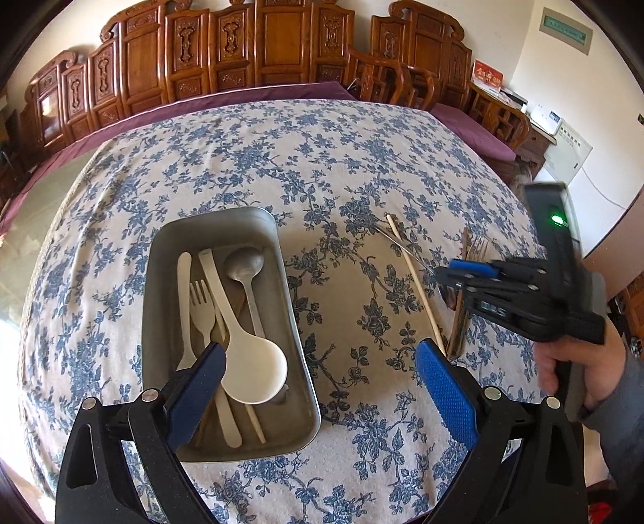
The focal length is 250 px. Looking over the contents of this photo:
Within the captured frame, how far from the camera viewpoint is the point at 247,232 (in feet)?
0.81

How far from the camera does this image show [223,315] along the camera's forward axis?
0.20m

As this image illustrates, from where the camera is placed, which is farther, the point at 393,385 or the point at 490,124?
the point at 490,124

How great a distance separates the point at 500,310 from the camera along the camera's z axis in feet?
0.47

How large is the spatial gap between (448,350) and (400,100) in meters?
0.80

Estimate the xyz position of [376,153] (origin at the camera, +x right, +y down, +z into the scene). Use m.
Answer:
(0.098, -0.217, 0.403)

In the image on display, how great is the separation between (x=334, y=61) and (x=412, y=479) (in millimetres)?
1435

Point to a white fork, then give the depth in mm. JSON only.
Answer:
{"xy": [201, 302], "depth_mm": 209}

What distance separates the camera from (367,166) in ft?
1.21

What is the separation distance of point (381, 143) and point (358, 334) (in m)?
0.38

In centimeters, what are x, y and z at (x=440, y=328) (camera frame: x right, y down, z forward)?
(12.6, 5.7, 23.5)

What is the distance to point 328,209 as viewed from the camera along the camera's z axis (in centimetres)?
30.8

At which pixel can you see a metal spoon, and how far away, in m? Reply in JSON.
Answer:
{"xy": [243, 264], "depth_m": 0.247}

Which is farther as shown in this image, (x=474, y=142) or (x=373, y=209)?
(x=474, y=142)

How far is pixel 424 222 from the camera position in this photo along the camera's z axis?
31.7 cm

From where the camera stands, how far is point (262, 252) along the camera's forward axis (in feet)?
0.84

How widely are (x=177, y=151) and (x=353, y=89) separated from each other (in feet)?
3.02

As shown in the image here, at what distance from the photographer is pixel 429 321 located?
0.786ft

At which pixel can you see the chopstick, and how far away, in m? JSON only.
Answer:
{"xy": [414, 277], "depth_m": 0.263}

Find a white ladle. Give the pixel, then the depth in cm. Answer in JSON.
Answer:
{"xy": [253, 370], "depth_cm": 17.8}

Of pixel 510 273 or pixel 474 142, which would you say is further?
pixel 474 142

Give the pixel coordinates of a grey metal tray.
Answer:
(278, 264)
